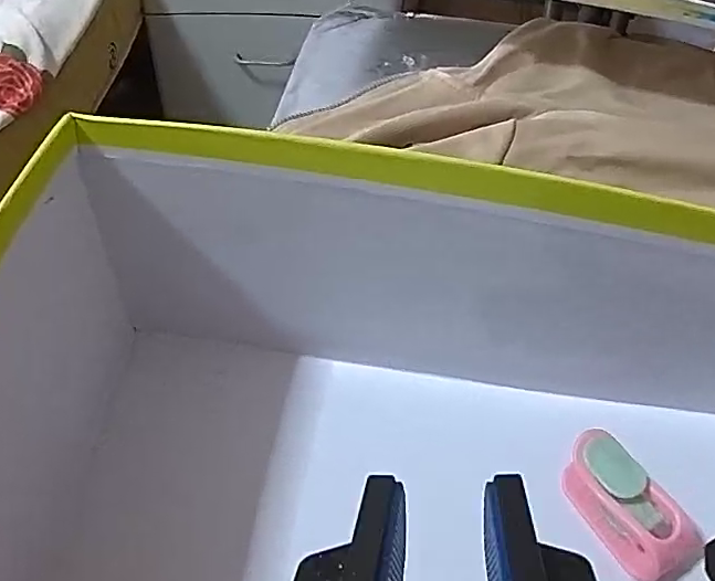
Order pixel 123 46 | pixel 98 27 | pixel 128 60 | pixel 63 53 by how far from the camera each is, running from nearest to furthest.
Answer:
pixel 63 53, pixel 98 27, pixel 123 46, pixel 128 60

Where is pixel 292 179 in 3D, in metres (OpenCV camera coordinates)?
(-0.017, -0.028, 0.173)

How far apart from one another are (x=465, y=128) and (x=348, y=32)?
133 millimetres

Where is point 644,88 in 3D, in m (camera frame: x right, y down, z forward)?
(0.172, -0.125, 0.375)

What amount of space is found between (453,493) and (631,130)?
0.214 meters

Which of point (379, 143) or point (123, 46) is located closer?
point (379, 143)

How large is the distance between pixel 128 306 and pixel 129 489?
0.209 ft

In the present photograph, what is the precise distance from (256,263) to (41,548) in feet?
0.360

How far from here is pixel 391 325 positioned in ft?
0.704

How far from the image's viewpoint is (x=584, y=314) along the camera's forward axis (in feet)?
0.635

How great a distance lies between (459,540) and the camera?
0.641ft

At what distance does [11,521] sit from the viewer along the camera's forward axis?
0.527 feet

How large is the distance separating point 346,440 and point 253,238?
0.238 feet

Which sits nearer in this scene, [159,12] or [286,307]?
[286,307]

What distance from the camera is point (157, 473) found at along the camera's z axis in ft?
0.683

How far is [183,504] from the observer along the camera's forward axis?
0.660 feet

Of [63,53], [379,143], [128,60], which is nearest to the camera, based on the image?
[379,143]

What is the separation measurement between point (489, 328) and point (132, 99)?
98.5 centimetres

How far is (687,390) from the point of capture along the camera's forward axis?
0.215 meters

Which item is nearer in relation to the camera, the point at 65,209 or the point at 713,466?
the point at 65,209

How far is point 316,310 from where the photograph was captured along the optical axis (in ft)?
0.707

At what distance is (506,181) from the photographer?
161 mm

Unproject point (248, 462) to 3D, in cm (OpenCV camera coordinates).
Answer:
(-3.6, 5.4, 21.1)
